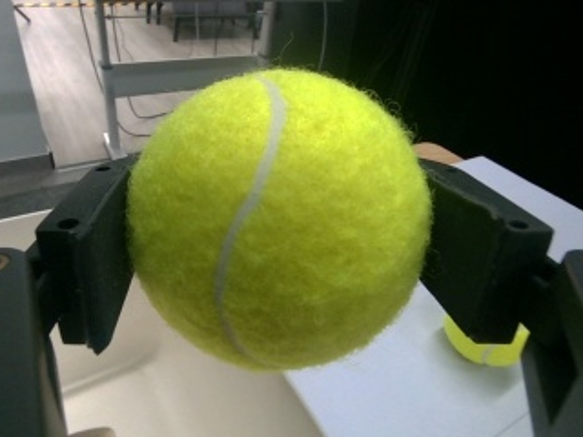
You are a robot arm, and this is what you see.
**Question:** Tell me how wide the tennis ball at (279,203) is. Tell me briefly.
**Answer:** The width of the tennis ball at (279,203) is 6.8 cm.

**Question:** How far from the camera would you say the tennis ball at (279,203) is? Tell me briefly.
**Answer:** The tennis ball at (279,203) has a depth from the camera of 7.4 cm.

